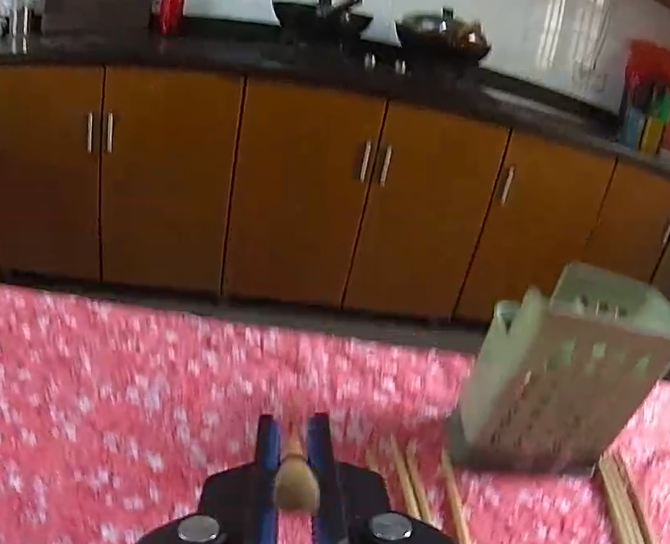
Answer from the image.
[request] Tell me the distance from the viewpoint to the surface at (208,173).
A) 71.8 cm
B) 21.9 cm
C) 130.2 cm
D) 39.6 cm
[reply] C) 130.2 cm
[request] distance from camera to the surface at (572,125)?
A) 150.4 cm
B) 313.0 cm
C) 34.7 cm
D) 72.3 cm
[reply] A) 150.4 cm
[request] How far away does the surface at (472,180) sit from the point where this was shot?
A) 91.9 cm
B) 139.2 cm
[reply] B) 139.2 cm
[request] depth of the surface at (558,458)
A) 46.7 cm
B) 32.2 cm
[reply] B) 32.2 cm
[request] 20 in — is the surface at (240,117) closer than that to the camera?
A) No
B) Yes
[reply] A) No
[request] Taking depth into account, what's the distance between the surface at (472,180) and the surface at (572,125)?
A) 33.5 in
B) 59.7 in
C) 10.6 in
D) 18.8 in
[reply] D) 18.8 in
